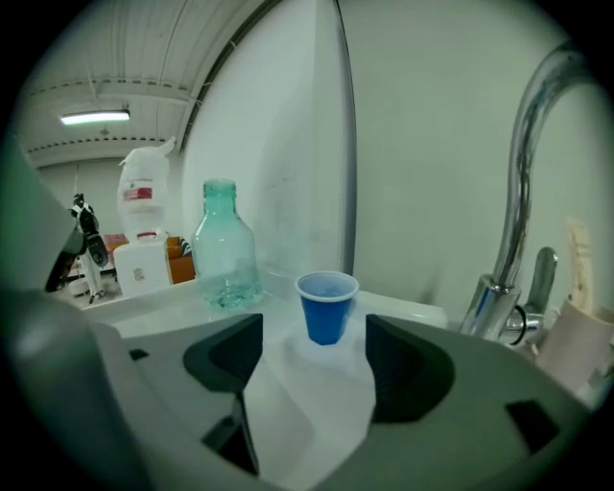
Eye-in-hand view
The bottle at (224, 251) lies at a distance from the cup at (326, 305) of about 19.3 cm.
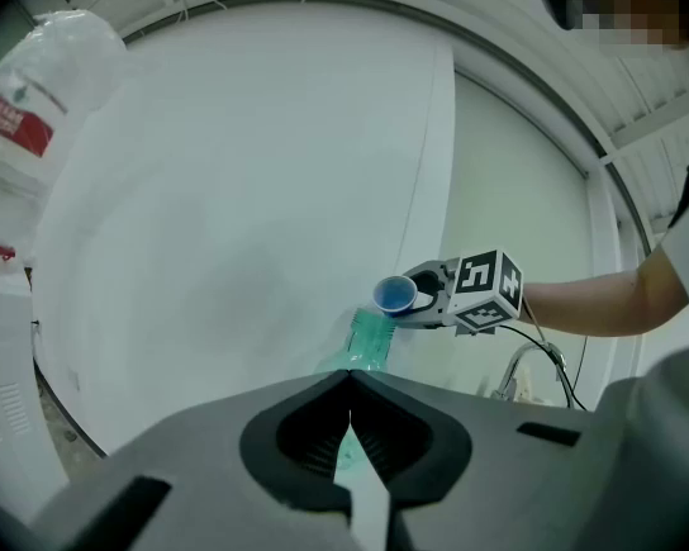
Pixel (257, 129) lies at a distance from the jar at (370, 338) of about 55.9 cm.
